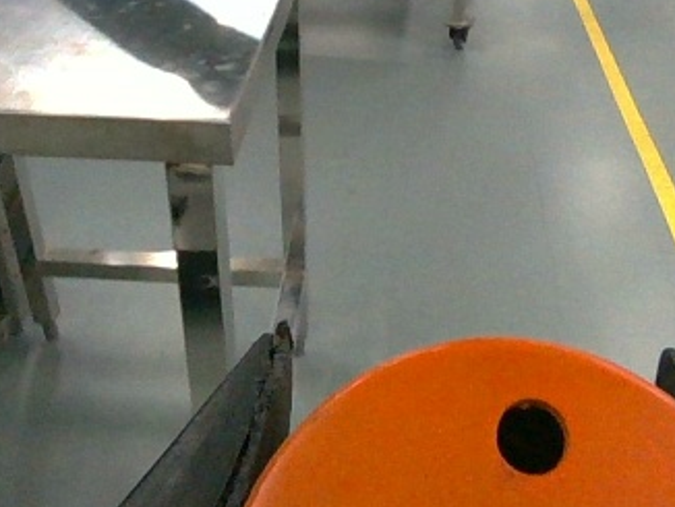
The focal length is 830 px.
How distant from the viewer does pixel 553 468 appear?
70mm

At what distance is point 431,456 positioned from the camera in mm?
70

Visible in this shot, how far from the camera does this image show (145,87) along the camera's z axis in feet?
2.233

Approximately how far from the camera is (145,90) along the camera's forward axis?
67.7 cm

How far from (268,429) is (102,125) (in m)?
0.592

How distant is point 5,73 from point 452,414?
714mm

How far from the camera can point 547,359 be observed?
7.1cm

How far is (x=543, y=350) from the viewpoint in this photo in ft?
0.234

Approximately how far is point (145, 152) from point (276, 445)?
1.919ft

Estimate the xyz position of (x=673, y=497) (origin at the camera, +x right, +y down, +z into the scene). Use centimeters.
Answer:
(2.7, 2.0, 6.8)

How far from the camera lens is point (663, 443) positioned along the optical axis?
0.228 ft

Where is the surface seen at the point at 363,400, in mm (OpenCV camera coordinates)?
(2, 13, 73)

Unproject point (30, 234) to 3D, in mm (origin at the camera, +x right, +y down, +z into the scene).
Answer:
(-529, -34, 1450)

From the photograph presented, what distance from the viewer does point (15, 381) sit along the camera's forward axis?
152.4 centimetres

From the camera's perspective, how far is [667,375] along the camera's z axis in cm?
9.0
